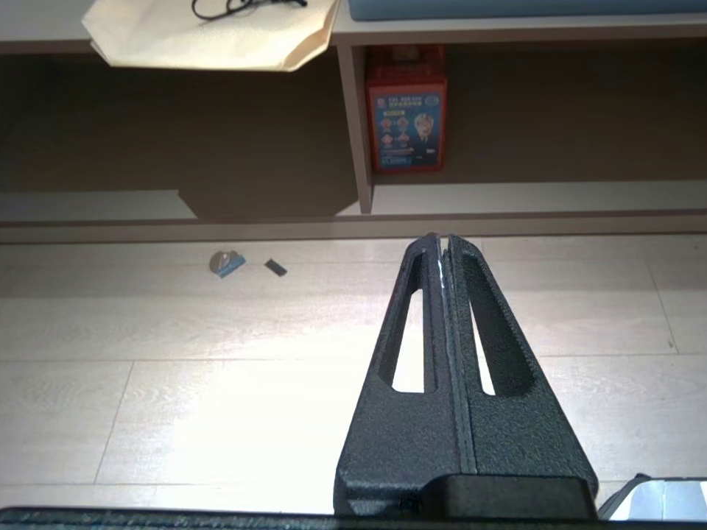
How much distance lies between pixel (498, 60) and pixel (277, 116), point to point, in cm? That's roughly 52.1 cm.
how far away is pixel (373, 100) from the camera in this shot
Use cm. I'd say 80.4 cm.
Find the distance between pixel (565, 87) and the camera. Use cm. Approximately 100.9 cm.
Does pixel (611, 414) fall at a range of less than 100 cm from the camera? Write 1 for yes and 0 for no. 1
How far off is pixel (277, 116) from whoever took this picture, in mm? Somewhere near 1049 mm.
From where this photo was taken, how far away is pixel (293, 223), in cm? It's roughly 90.7 cm from the lens.
